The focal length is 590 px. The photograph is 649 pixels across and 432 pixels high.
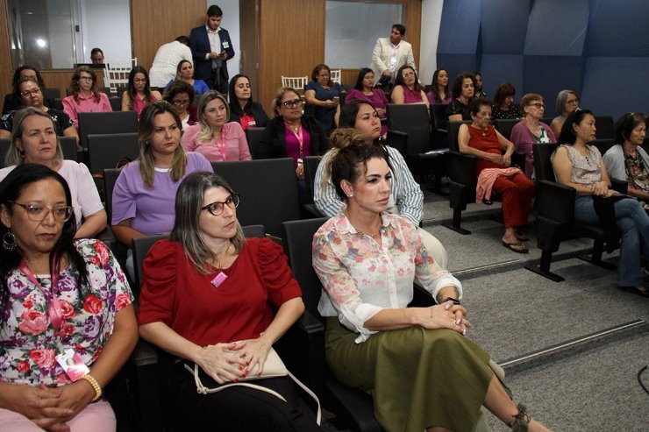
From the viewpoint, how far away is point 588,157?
4.04 m

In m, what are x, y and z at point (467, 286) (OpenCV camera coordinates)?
(0.90, 0.45, 3.76)

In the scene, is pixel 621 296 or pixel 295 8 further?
pixel 295 8

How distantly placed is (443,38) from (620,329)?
7220mm

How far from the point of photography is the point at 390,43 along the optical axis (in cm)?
884

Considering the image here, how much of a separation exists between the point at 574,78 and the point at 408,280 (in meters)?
5.76

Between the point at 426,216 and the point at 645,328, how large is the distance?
2.08 meters

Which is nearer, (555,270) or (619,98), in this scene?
(555,270)

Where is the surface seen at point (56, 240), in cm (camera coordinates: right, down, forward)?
(-80, 7, 178)

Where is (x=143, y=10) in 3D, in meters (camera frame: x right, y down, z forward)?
(-2.76, -3.13, 9.06)

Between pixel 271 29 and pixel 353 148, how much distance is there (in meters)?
7.60

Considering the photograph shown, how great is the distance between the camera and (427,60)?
10.1 m

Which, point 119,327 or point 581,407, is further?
point 581,407

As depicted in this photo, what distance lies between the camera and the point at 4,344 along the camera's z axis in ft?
5.61

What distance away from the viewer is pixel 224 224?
196cm

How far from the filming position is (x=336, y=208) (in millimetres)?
3018

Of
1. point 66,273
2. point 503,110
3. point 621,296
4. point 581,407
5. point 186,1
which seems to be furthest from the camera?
point 186,1

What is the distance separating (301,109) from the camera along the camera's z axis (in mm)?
4230

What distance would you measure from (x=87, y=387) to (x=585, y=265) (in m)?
3.55

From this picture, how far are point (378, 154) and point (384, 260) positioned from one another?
0.40 m

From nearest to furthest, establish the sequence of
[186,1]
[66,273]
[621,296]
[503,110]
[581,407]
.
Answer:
[66,273] → [581,407] → [621,296] → [503,110] → [186,1]

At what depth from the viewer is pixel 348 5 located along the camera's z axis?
10.8 m

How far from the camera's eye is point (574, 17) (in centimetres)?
691
